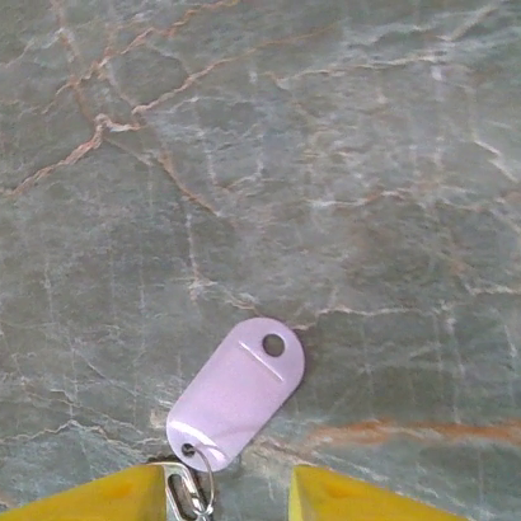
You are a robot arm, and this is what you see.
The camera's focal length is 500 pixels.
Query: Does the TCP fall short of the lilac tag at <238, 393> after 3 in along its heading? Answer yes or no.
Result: No.
